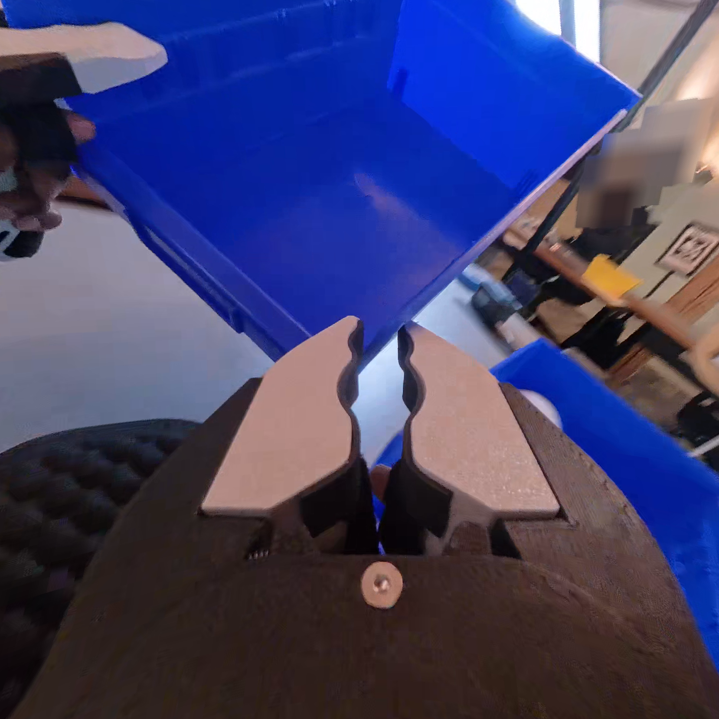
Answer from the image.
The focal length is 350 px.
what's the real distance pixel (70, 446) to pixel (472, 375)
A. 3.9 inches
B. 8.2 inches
B

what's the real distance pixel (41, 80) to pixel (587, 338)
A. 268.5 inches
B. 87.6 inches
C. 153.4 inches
B

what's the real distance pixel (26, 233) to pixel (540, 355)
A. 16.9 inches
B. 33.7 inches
A

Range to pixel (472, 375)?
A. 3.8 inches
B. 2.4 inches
A

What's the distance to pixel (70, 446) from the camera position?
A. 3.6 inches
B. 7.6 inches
B

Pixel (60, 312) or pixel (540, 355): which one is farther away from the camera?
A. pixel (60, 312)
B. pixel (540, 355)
B

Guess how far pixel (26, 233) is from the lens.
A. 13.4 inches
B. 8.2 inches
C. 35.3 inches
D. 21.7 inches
B

